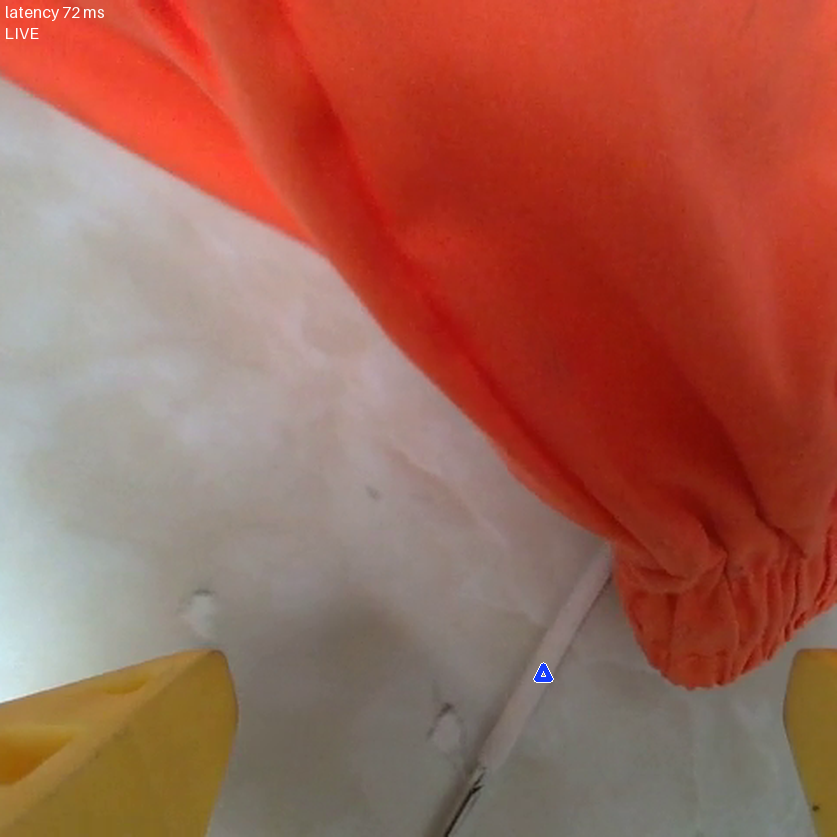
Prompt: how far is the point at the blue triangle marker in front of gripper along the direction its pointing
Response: 3.6 cm.

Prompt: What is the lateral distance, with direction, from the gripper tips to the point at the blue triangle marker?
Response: 0.7 cm right.

